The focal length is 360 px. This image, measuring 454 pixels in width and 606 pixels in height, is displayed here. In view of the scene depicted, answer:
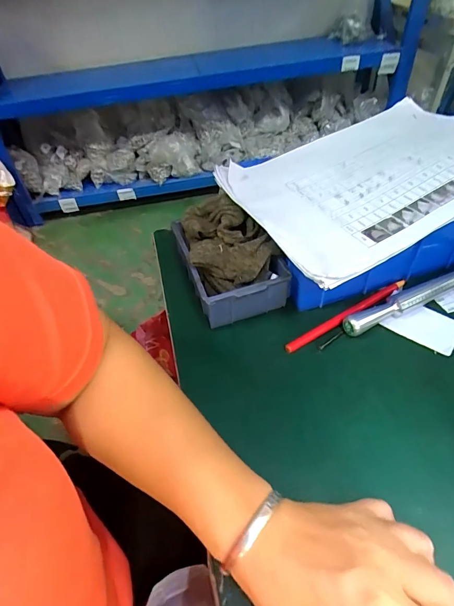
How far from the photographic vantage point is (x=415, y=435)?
309 mm

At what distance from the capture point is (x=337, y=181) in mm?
401

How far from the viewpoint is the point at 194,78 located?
1.998 m

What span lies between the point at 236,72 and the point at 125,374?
6.558 feet

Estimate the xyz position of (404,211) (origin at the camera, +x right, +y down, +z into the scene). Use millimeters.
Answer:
(173, -89, 349)

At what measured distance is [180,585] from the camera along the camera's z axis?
0.432m

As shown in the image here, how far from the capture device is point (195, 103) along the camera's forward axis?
6.714 ft

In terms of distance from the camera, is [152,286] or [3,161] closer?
[152,286]

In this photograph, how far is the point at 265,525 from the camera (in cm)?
21.1

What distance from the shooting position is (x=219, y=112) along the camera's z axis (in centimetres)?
200.9

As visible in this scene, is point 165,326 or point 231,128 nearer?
point 165,326

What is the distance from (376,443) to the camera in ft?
1.004

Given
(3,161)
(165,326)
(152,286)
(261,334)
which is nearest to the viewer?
(261,334)

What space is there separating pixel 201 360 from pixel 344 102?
1.964 metres

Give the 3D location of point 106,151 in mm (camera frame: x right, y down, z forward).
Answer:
(-802, -1011, 2385)

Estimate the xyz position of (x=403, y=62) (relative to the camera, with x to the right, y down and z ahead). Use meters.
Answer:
(0.762, -1.034, 1.542)

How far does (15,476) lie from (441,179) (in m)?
0.428

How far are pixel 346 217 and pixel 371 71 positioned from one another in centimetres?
174.9

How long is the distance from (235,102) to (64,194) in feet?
3.949

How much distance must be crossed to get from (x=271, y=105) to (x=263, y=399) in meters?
1.830

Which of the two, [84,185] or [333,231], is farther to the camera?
[84,185]

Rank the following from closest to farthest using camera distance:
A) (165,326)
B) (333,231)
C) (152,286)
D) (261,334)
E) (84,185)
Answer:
1. (333,231)
2. (261,334)
3. (165,326)
4. (152,286)
5. (84,185)

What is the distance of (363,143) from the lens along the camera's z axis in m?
0.447
